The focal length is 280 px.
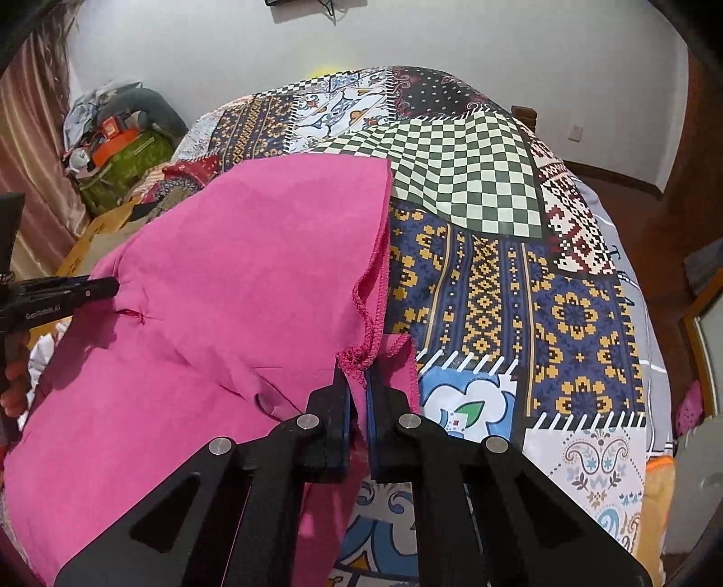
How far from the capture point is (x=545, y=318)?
16.6 cm

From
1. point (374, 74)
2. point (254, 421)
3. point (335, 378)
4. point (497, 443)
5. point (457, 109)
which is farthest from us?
point (374, 74)

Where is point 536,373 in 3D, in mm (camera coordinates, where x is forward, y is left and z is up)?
(145, -115, -47)

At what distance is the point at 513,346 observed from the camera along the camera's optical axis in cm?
16.0

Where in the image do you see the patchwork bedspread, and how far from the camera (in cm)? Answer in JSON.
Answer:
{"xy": [520, 270], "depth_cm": 19.5}

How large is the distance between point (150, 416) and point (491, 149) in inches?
14.77

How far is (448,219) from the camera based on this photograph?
23.0 centimetres

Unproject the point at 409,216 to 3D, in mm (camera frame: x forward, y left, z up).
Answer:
(215, -45, 66)

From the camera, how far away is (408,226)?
20.9 centimetres

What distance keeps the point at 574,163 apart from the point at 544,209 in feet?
5.00

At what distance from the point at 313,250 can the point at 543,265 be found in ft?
0.60

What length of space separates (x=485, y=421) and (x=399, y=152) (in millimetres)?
273

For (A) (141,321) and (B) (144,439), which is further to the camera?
(A) (141,321)

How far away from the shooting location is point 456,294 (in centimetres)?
19.3

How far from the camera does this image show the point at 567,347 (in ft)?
0.49

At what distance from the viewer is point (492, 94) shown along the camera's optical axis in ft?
3.02

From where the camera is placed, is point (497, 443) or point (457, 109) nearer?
point (497, 443)

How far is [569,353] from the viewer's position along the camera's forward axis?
0.478 feet
